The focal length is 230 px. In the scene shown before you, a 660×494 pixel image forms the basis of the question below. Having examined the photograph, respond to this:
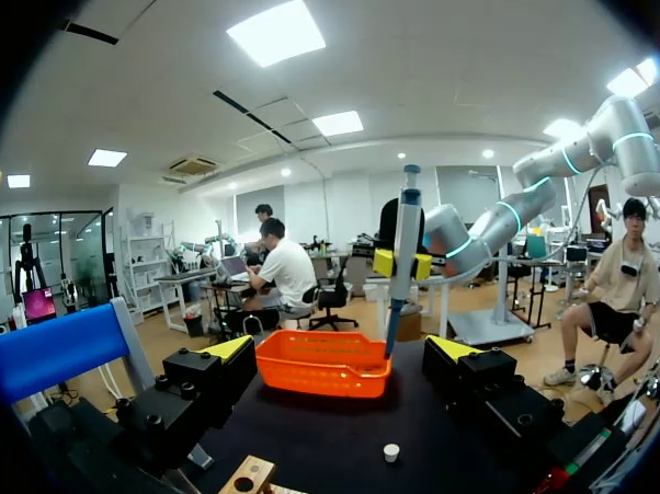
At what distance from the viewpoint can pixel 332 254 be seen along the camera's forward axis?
4.141 metres

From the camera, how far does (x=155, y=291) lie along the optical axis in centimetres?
350.9

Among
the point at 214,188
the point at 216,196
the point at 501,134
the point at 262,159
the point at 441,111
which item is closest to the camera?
the point at 441,111

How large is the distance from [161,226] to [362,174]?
15.296 ft

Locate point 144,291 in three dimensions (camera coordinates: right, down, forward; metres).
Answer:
(-3.480, 0.803, 3.262)

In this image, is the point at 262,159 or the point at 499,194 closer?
the point at 499,194

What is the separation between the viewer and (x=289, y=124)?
2795mm

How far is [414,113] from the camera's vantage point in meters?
2.580

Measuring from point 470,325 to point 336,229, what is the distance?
12.563ft

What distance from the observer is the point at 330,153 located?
389.8 cm

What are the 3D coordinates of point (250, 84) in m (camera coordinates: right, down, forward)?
(-0.787, -1.593, 1.777)

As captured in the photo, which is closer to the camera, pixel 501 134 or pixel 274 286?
pixel 274 286

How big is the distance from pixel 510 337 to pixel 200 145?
446.2 cm

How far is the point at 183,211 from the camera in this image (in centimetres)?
476.8

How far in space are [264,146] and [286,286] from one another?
102.34 inches

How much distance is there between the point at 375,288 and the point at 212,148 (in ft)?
11.280

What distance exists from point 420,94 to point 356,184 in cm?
309.8

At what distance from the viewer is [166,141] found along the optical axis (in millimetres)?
2411

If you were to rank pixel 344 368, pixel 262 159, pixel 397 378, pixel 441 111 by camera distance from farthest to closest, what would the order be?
pixel 262 159 → pixel 441 111 → pixel 397 378 → pixel 344 368

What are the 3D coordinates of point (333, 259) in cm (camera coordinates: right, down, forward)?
(7.2, 22.5, 431.7)

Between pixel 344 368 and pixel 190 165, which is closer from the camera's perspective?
pixel 344 368

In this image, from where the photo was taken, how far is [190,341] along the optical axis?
231.1 centimetres

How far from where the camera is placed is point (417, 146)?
11.837 ft
